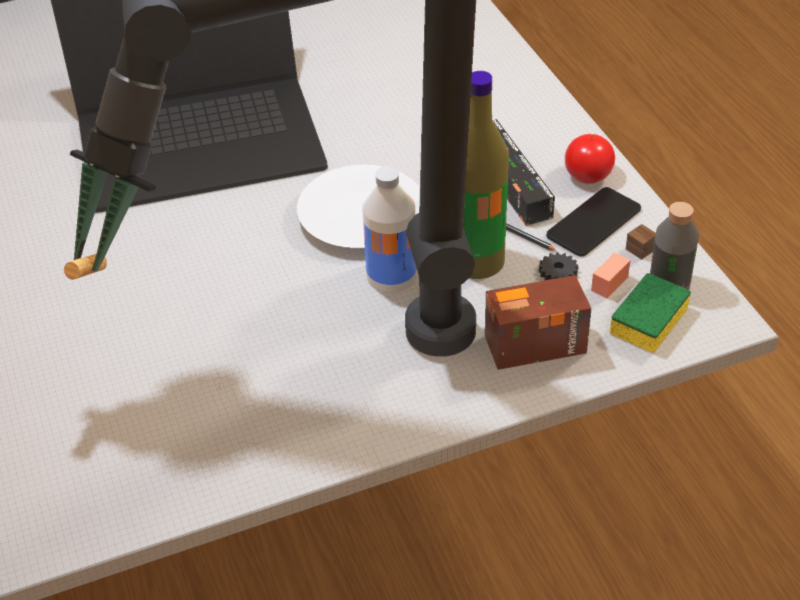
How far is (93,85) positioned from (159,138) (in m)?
0.140

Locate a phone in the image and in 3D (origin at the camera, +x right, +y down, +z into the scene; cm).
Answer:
[593,221], at (27.1, -11.0, 182.5)

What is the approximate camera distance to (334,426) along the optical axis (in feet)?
5.193

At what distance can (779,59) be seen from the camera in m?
3.214

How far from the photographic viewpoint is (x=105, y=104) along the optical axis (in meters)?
1.416

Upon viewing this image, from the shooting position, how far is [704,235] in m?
2.760

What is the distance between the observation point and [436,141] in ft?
4.736

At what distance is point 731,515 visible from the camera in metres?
2.246

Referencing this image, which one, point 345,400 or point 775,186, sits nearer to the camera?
point 345,400

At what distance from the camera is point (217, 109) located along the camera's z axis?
6.671 feet

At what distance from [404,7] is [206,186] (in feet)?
1.865

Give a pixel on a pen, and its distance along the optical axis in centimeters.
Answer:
(530, 237), 180.6 centimeters

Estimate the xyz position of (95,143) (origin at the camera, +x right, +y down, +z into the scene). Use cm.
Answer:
(-33.6, -17.3, 143.6)

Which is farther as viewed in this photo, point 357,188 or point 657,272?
point 357,188

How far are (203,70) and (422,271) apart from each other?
67.7 centimetres

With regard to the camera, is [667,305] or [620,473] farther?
[620,473]

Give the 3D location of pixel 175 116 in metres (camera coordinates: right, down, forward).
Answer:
(-0.349, -0.285, 2.022)

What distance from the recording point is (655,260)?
170.0 cm

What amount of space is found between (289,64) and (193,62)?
152 mm
